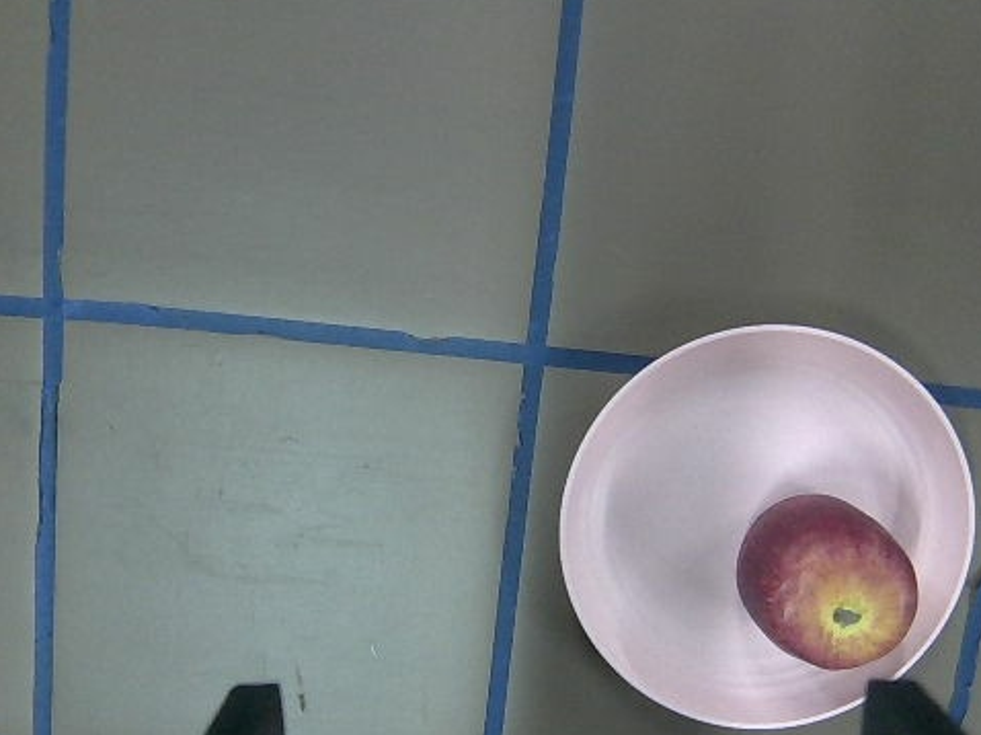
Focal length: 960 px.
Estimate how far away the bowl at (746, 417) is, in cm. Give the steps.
Actual size ≈ 19.6 cm
Opposite edges: (561, 526), (973, 526)
Size in pixels = 973 - 561 = 412 px
Depth = focal length · actual size / size in pixels = 960 · 19.6 / 412 = 45.7 cm
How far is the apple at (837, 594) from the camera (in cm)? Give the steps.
Actual size ≈ 8.2 cm
Opposite edges: (759, 516), (891, 648)
Size in pixels = √((891 - 759)² + (648 - 516)²) = 187 px
Depth = focal length · actual size / size in pixels = 960 · 8.2 / 187 = 42.1 cm
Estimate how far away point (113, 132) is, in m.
0.455
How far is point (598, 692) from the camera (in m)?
0.499
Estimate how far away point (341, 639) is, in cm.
49.6
